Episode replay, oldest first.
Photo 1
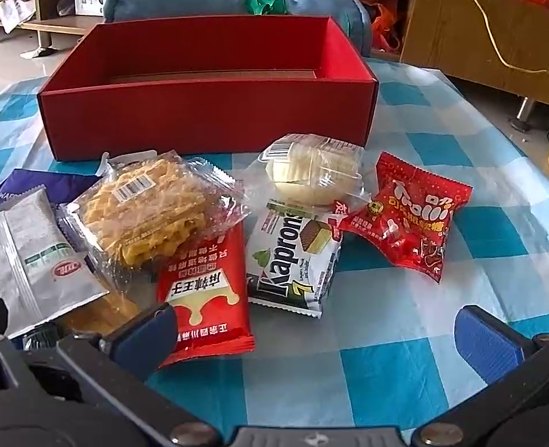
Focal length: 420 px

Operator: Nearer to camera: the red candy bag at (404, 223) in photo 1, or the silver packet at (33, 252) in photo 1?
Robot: the silver packet
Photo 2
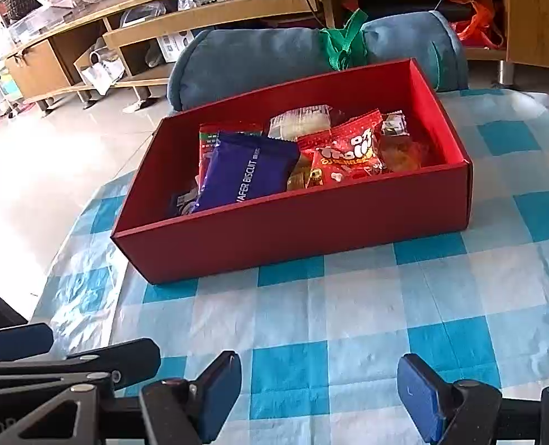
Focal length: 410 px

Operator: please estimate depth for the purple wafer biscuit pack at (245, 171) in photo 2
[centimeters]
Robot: 35.8 cm
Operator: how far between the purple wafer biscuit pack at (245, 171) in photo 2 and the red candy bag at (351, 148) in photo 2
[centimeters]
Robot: 9.3 cm
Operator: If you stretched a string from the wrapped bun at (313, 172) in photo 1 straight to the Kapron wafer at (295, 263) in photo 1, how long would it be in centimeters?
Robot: 6.2 cm
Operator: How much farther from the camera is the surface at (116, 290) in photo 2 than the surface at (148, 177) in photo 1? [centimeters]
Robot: 11.0 cm
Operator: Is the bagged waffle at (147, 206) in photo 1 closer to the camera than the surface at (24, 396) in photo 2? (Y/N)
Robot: N
